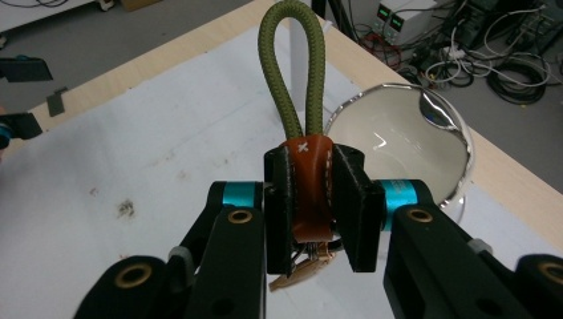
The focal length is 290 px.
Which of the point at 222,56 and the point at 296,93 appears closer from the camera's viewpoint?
the point at 296,93

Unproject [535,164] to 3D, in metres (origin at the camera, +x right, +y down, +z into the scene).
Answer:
(0.925, 0.019, 1.042)

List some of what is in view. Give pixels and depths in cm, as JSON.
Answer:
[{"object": "keychain", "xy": [310, 190], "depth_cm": 9.2}, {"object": "glossy white eggshell-shaped bowl", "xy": [399, 150], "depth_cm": 30.8}]

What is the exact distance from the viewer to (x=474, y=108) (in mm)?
1174

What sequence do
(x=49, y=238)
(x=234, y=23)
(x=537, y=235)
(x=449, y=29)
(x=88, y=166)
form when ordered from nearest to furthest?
(x=537, y=235) → (x=49, y=238) → (x=88, y=166) → (x=234, y=23) → (x=449, y=29)

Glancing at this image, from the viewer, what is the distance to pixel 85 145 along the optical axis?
15.00 inches

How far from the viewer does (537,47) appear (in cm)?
124.1

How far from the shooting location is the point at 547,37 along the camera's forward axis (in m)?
1.197

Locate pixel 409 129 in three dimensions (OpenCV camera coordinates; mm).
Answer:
(129, -30, 291)

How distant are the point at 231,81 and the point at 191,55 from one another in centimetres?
11.5

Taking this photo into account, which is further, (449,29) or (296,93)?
(449,29)

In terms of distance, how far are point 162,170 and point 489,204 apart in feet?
1.246

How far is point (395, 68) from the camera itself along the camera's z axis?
4.201 ft

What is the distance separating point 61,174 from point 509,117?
4.702 feet

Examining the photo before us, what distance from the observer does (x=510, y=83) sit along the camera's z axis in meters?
1.214

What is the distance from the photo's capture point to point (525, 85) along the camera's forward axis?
1.188 metres

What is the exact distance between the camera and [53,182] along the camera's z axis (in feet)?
1.167

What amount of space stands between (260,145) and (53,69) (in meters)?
1.515
